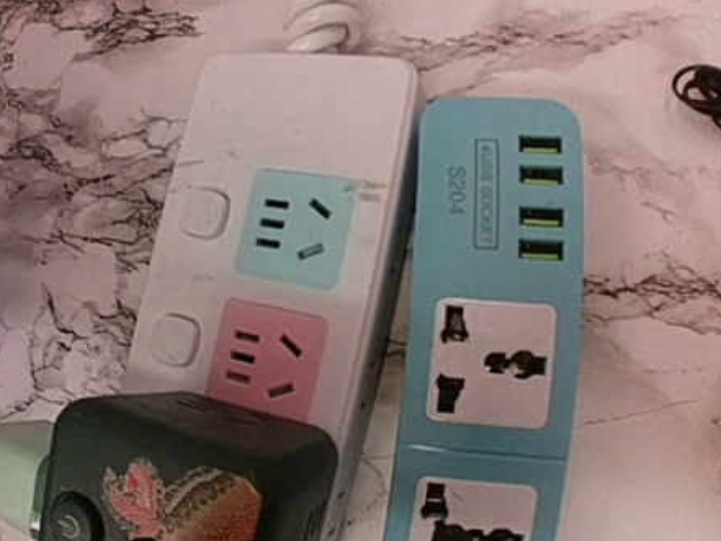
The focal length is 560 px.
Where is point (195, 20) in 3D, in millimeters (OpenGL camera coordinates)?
(-72, 113, -230)

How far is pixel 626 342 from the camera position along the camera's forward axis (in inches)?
6.78

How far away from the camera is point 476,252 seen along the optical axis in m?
0.16

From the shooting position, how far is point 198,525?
0.327 feet

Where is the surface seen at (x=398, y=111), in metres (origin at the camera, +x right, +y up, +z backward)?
(0.012, 0.048, -0.168)

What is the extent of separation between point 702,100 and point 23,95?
30.5cm

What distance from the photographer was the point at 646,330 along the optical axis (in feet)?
0.56

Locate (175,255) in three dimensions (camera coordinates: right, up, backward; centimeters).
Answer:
(-6.0, 0.5, -17.6)

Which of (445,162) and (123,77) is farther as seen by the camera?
(123,77)

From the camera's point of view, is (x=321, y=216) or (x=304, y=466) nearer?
(x=304, y=466)

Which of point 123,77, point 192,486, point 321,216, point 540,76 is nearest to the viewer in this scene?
point 192,486

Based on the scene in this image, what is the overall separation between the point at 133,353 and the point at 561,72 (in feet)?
0.59

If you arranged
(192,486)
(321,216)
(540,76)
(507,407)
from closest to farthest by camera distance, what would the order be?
1. (192,486)
2. (507,407)
3. (321,216)
4. (540,76)

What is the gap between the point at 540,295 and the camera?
0.497 feet

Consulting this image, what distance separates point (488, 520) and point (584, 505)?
4.5cm

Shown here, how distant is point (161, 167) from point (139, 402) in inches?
4.95

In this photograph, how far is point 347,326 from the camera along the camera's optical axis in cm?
16.1

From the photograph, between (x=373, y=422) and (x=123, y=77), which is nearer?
(x=373, y=422)

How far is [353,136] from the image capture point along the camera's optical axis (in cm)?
17.0

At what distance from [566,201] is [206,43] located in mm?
164

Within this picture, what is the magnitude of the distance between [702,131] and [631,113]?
28mm

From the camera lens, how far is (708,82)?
16.3 centimetres

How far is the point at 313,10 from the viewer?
18.1 cm
